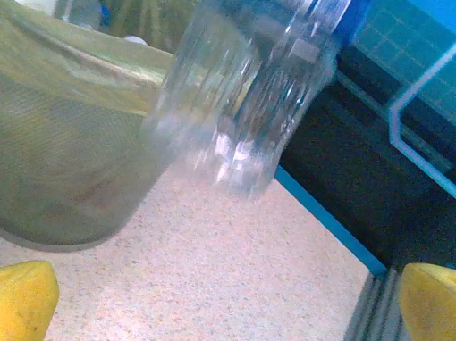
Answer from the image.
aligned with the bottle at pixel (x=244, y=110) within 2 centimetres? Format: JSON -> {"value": false}
